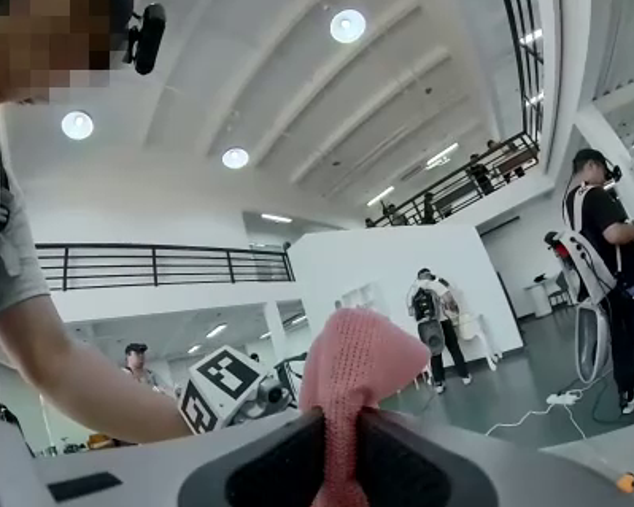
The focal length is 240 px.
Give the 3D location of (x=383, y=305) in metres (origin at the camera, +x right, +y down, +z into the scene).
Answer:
(1.173, 0.912, 4.032)

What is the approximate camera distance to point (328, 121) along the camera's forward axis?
5.86 metres

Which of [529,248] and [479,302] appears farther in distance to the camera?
[529,248]

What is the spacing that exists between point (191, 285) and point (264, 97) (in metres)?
4.17

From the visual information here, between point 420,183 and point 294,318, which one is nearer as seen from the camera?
point 294,318

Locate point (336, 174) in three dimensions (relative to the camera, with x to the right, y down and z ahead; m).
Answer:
(0.559, -2.459, 7.345)

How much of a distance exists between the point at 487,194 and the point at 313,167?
4.59 meters

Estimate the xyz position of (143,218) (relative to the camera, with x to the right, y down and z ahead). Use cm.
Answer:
(-334.4, -75.9, 423.3)

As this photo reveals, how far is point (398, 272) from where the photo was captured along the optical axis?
12.995ft

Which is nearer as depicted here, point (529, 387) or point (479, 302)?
point (529, 387)

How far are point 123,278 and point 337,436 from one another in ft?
15.70

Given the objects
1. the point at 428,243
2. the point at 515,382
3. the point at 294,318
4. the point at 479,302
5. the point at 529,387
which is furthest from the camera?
the point at 294,318

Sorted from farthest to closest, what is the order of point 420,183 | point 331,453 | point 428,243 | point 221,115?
point 420,183
point 221,115
point 428,243
point 331,453

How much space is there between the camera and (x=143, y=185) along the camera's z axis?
4.47 m

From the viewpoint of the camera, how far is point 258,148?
5951 millimetres

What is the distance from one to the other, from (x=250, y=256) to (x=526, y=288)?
615.2 cm

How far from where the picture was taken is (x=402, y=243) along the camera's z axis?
3.98 metres

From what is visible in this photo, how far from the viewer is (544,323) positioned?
3.15 meters

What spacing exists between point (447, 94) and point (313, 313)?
21.500 feet

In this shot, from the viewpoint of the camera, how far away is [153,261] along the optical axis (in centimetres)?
394.9

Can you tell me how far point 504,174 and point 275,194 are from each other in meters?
5.65

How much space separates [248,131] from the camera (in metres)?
5.54

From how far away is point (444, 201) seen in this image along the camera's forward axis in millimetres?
5104
